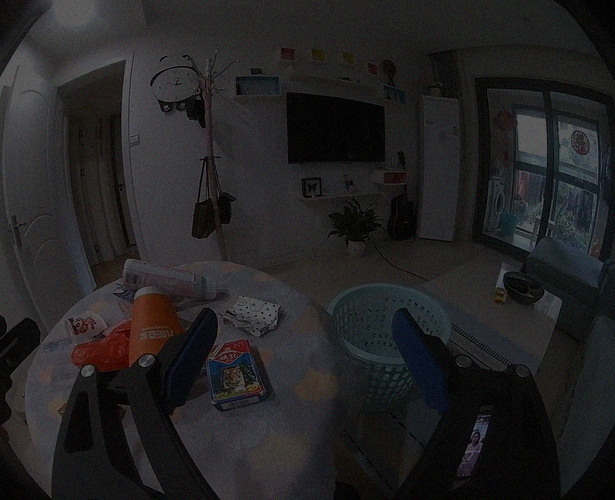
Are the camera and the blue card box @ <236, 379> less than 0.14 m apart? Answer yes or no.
no
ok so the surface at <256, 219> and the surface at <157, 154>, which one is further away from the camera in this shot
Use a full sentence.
Given the surface at <256, 219> and the surface at <157, 154>, the farther one from the lens is the surface at <256, 219>.
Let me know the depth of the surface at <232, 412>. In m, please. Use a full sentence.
Looking through the camera, the surface at <232, 412> is about 0.20 m away.
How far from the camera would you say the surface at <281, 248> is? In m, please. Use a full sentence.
The distance between the lens and the surface at <281, 248> is 2.17 m.
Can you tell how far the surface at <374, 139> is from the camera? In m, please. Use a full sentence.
Looking through the camera, the surface at <374, 139> is about 2.13 m away.
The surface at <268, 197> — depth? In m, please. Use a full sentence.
As far as I can tell, the surface at <268, 197> is 1.95 m from the camera.
